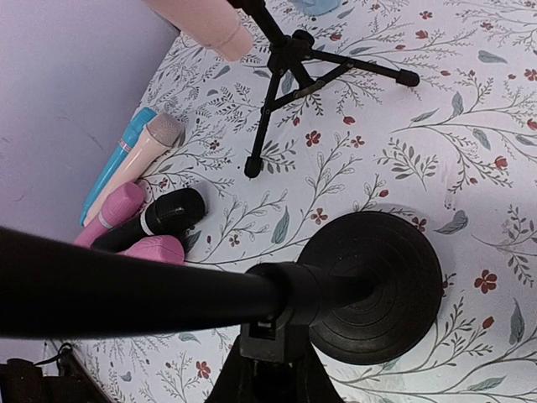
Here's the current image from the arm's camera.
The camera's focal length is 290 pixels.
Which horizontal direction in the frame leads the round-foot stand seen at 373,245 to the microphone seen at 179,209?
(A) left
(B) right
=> A
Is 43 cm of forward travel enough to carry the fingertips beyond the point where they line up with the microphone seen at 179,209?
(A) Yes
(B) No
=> A
